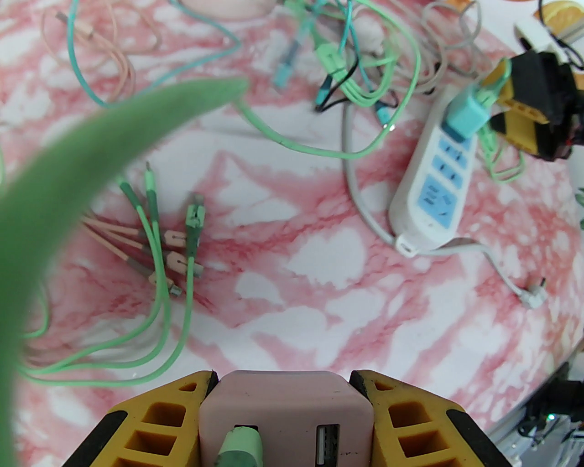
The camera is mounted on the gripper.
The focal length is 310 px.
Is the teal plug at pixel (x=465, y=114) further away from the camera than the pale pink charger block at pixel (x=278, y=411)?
Yes.
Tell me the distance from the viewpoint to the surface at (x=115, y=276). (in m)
That's 0.165 m.
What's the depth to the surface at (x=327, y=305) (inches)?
Roughly 8.0 in from the viewpoint.
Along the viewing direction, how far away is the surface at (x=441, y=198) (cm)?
Close to 20.9 cm.
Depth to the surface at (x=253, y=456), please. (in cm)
The surface at (x=253, y=456) sits about 4.5 cm away.
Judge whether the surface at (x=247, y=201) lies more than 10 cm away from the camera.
Yes.
